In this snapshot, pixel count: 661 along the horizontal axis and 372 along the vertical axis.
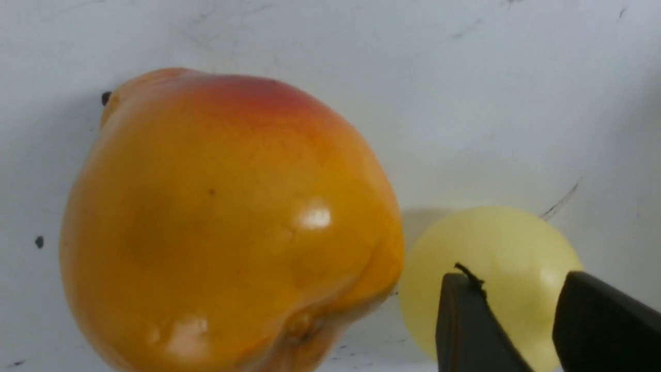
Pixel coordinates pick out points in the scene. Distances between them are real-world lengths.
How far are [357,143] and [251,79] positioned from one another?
0.096 feet

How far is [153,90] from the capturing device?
0.366 ft

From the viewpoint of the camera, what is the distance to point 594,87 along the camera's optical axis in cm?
15.7

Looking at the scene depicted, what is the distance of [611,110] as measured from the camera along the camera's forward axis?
158 mm

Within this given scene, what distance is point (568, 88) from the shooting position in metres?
0.16

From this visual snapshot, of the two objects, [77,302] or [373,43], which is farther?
[373,43]

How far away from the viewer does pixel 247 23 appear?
0.511 feet

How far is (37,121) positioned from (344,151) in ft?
0.39

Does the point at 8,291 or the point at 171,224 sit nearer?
the point at 171,224

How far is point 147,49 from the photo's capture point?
0.516ft

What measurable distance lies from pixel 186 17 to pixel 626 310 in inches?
5.88

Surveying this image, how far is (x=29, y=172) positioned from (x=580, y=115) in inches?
7.46

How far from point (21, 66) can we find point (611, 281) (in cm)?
21.6

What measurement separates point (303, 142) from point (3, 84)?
0.414 feet

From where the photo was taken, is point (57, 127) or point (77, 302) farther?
point (57, 127)

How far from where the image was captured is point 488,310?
97 mm

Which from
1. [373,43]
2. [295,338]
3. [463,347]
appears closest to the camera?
[463,347]

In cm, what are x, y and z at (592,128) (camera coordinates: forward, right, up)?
(15.8, 8.8, 2.1)

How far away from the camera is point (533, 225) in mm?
134

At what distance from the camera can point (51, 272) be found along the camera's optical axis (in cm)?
16.7

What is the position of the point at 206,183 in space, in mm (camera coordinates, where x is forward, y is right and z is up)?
(90, -24, 2)

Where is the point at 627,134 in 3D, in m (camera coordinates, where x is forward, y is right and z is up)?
(0.158, 0.099, 0.020)

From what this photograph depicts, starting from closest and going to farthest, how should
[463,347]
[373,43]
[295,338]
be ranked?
[463,347] < [295,338] < [373,43]
